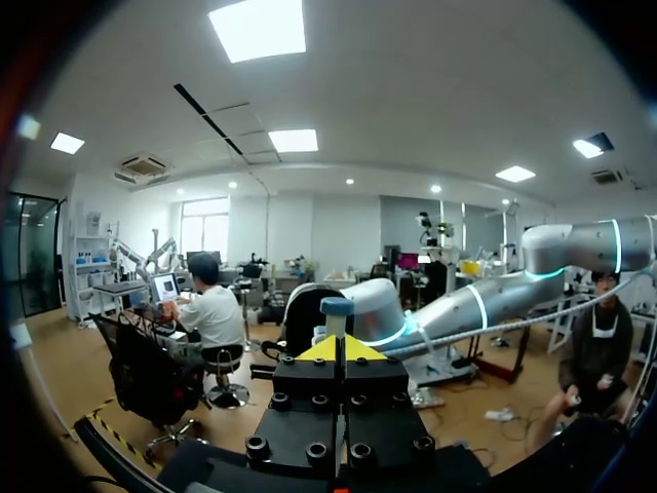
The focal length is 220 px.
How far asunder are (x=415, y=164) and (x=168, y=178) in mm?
4483

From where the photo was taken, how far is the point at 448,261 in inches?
74.43

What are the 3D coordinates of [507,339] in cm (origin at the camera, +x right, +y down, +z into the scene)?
(245.0, 119.8, 229.4)

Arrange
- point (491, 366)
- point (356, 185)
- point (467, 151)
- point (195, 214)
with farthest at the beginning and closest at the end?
point (195, 214), point (356, 185), point (467, 151), point (491, 366)

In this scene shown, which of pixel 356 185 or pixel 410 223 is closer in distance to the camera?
pixel 356 185

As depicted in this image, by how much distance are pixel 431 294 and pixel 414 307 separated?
496 millimetres

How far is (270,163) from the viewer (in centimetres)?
318.3

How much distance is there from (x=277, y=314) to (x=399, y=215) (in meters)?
3.985

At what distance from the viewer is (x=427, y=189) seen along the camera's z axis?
4.287m

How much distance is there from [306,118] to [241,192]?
3131 mm

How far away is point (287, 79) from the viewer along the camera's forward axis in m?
1.336

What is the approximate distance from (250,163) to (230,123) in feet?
4.194

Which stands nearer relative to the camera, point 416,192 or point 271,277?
point 271,277

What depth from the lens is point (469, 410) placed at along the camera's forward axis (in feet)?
3.791

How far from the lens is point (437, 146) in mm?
2484

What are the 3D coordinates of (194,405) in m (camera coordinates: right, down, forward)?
(-0.736, 0.757, 0.734)

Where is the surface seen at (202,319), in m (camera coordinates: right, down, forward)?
(-0.874, 0.405, 1.165)

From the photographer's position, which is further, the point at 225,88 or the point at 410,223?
the point at 410,223

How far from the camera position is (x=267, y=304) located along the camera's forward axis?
3.415m

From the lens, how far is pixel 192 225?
4770mm

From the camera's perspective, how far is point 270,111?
5.902ft

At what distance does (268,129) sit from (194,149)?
1.199m

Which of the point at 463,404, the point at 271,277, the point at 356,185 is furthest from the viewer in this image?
the point at 356,185
